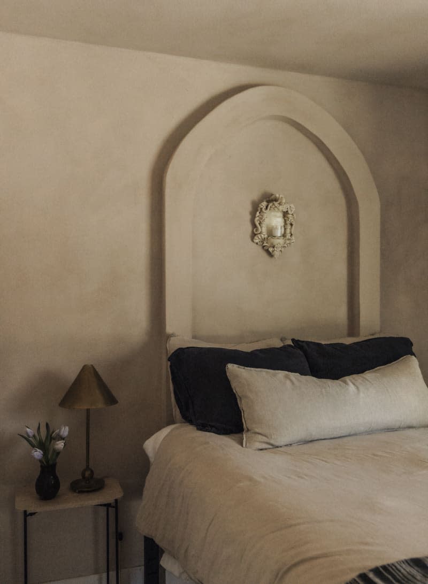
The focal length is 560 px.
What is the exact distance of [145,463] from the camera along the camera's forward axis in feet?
9.57

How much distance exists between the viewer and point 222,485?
1.90 m

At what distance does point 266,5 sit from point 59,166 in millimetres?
1241

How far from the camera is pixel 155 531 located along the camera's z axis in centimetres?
224

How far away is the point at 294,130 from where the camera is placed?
3.28 meters

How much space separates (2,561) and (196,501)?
1.30m

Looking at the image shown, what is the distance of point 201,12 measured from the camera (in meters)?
2.54

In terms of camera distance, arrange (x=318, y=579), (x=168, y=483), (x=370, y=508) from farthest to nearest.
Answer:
(x=168, y=483)
(x=370, y=508)
(x=318, y=579)

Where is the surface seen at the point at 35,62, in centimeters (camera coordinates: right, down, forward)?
(-89, -114, 278)

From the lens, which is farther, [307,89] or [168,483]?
[307,89]

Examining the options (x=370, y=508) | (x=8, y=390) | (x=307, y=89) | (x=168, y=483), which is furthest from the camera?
(x=307, y=89)

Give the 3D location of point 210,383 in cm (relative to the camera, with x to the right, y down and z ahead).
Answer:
(-2, 41, 254)

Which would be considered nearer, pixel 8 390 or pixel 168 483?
pixel 168 483

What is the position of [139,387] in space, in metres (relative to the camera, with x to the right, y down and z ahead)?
(-0.39, 0.50, 2.94)

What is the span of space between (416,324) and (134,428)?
1.86 meters

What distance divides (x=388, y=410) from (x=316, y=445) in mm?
393

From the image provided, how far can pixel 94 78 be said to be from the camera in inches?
113

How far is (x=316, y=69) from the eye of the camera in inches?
127

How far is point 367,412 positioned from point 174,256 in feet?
4.05

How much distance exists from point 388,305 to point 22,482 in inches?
90.4

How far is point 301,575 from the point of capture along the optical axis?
131cm

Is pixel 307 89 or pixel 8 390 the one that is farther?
pixel 307 89

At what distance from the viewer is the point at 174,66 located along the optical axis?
9.91ft
